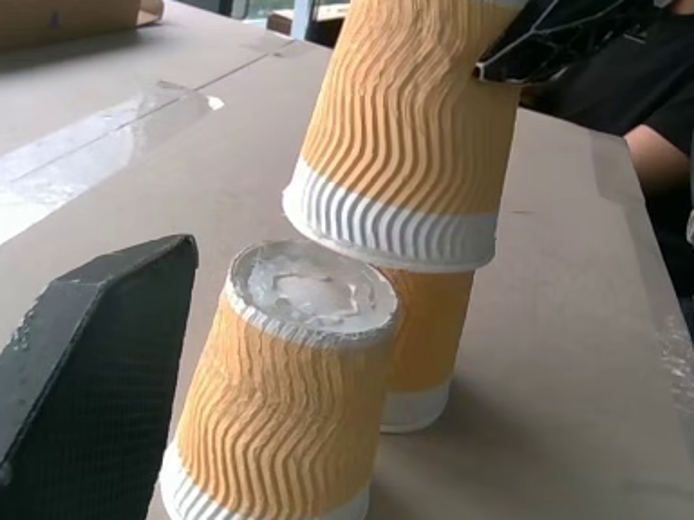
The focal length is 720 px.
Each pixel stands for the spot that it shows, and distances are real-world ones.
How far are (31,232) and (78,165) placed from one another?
0.259ft

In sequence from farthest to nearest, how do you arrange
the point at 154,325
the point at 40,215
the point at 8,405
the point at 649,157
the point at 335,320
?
the point at 649,157 > the point at 40,215 > the point at 335,320 > the point at 154,325 > the point at 8,405

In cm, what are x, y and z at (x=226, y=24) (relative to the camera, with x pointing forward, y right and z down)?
(75.5, -12.7, -25.2)

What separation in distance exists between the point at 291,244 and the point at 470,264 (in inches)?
2.36

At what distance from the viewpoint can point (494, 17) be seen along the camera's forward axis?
207mm

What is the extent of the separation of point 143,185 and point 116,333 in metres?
0.349

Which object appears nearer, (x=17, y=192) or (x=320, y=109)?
(x=320, y=109)

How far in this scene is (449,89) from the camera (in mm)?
212

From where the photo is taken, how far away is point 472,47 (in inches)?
8.21

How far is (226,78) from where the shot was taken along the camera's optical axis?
1.982ft

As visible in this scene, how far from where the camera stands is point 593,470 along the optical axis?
0.290 metres

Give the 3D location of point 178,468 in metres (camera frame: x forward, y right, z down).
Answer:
(0.228, -0.052, 0.064)

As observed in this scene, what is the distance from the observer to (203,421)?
0.702ft

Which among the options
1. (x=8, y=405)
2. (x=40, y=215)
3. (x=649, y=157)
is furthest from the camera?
(x=649, y=157)

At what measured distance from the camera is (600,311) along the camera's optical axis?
402mm

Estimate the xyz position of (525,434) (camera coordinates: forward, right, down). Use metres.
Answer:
(0.300, 0.074, 0.072)

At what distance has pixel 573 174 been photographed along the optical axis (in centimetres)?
60.6

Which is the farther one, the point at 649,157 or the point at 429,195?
the point at 649,157

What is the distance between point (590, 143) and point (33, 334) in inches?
27.56

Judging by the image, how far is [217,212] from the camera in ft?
1.315

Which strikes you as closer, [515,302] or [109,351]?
[109,351]

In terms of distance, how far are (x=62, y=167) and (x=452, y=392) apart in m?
0.250

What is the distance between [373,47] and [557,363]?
0.201 meters
